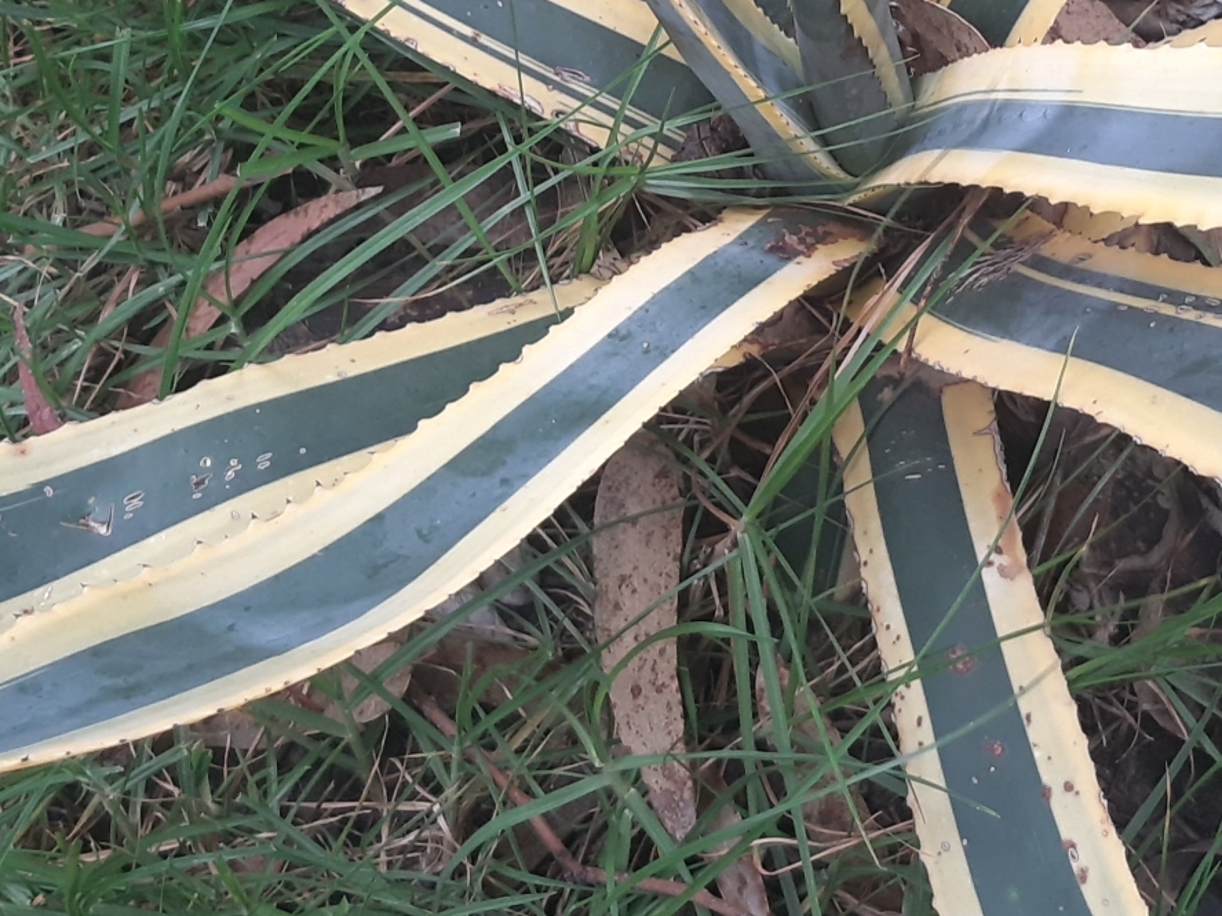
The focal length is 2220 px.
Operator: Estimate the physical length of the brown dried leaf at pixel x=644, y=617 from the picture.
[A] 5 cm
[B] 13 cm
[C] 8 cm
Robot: B
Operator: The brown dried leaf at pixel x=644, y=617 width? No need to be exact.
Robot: 3 cm
